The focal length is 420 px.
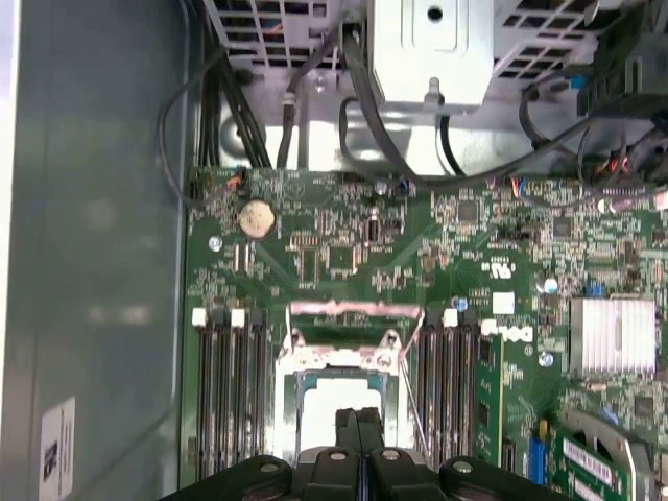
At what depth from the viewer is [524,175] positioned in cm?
25.4

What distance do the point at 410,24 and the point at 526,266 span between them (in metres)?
0.155

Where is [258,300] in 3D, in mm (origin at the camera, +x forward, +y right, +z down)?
(239, -43, 25)

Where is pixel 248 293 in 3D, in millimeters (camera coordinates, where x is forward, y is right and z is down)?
(239, -48, 22)

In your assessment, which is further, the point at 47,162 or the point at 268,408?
the point at 268,408

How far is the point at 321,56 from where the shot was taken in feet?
0.744

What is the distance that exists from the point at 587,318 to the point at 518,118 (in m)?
0.130

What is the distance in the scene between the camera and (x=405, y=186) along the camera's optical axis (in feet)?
0.776

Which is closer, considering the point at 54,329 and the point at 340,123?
the point at 54,329

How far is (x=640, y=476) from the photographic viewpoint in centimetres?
17.5

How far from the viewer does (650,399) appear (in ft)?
0.812

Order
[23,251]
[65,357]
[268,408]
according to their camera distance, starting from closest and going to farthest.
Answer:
[23,251], [65,357], [268,408]

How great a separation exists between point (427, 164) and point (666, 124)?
0.120 metres

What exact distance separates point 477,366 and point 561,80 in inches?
7.27

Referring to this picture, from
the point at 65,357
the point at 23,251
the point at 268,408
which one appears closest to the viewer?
the point at 23,251

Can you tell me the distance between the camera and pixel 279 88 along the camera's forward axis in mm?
260

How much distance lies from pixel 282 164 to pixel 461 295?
134 millimetres

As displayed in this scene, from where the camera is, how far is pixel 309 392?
231mm

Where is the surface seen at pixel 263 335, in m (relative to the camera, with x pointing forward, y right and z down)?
(0.237, -0.040, 0.045)

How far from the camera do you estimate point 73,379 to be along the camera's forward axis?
0.131m

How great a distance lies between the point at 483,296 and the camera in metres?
0.245

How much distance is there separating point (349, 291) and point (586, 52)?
18.4 cm

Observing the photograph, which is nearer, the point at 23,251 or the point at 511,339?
the point at 23,251
